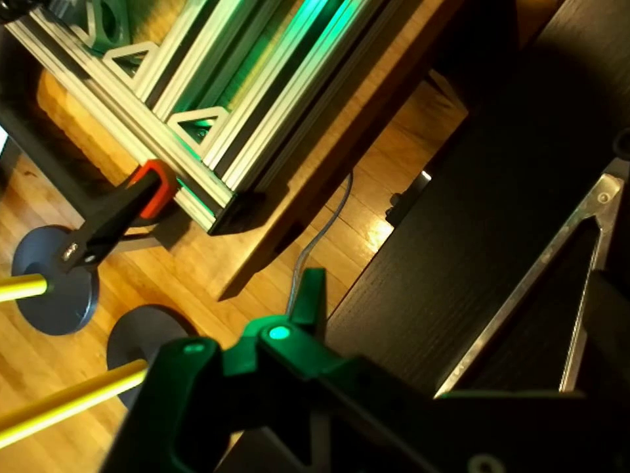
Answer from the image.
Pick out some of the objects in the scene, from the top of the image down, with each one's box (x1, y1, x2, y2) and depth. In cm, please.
black round base: [12, 226, 99, 336], 172.9 cm
black round base: [106, 305, 196, 409], 157.8 cm

